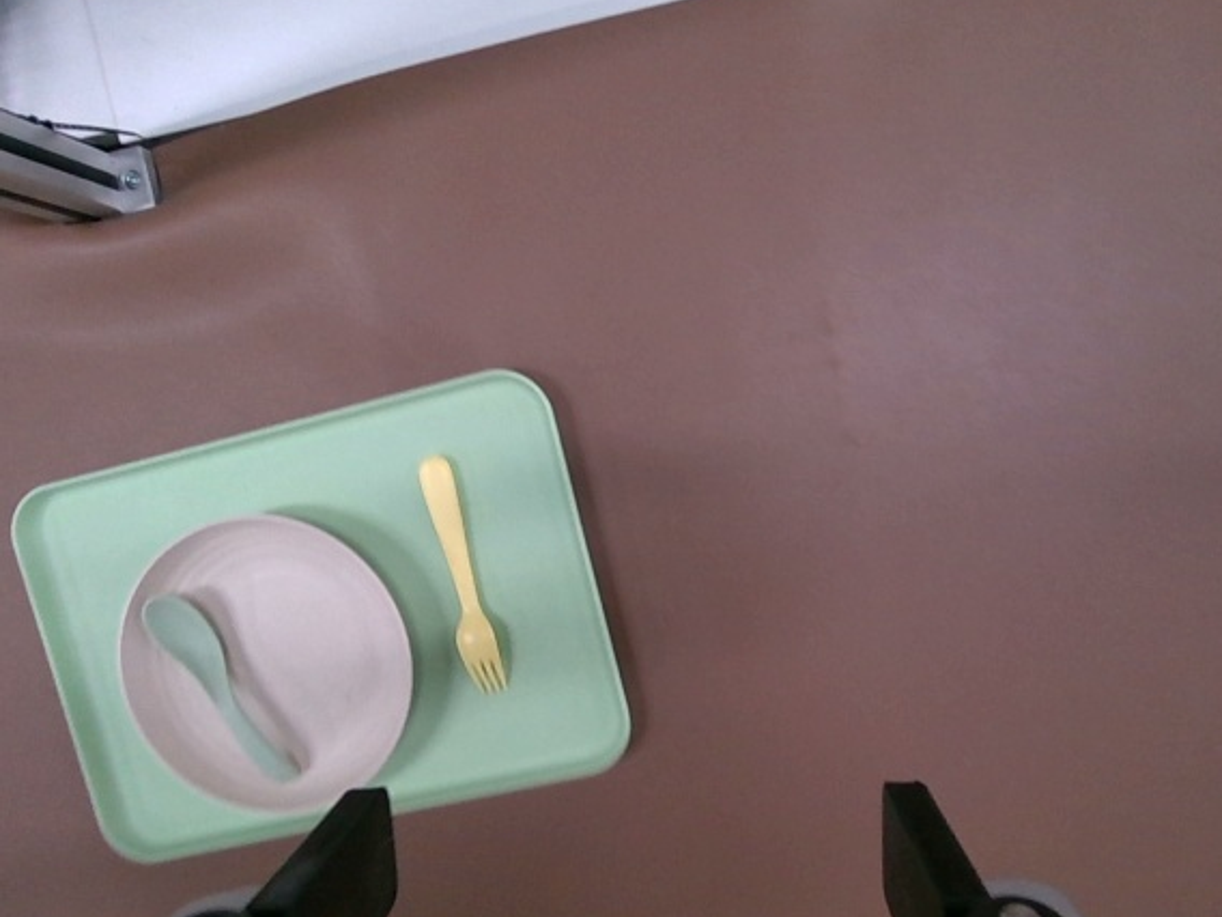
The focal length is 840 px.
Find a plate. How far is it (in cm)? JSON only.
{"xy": [323, 618], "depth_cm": 54.9}
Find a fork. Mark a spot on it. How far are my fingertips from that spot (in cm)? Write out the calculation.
Where the fingertips would meet: pixel (639, 795), depth ≈ 16.4 cm
Fork: pixel (461, 575), depth ≈ 53.9 cm
Ahead = object depth - fingertip depth = 53.9 - 16.4 = 37.5 cm
Right of the fingertips ≈ -14.0 cm
Down from the fingertips ≈ -0.5 cm
Straight-line distance = sqrt(ahead^2 + right^2 + down^2) = sqrt(37.5^2 + (-14.0)^2 + (-0.5)^2) = 40.0 cm
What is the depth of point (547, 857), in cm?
56.1
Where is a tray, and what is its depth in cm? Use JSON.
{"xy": [560, 618], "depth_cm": 54.0}
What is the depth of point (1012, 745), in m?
0.530
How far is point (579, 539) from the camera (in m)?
0.533
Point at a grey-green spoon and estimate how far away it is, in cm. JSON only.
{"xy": [216, 672], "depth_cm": 55.2}
